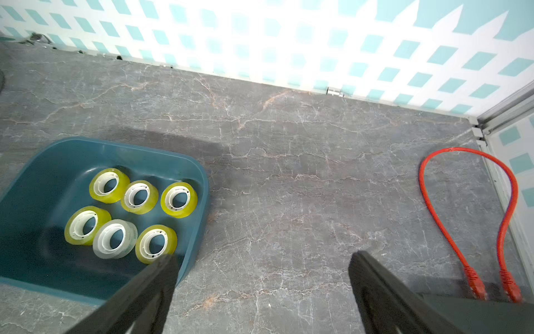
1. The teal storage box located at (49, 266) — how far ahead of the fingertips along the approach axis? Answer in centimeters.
Something like 10.2 centimeters.
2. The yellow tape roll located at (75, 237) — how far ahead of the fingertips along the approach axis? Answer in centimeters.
Something like 12.3 centimeters.
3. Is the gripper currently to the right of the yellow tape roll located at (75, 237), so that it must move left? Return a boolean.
True
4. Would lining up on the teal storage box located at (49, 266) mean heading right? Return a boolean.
False
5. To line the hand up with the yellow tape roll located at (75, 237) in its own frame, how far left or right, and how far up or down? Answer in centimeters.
Move 26.2 centimeters to the left and 11.4 centimeters down.
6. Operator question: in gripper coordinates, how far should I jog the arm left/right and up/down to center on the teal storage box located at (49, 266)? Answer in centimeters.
The in-plane displacement from the gripper axis to the teal storage box located at (49, 266) amounts to 28.9 centimeters to the left and 14.1 centimeters down.
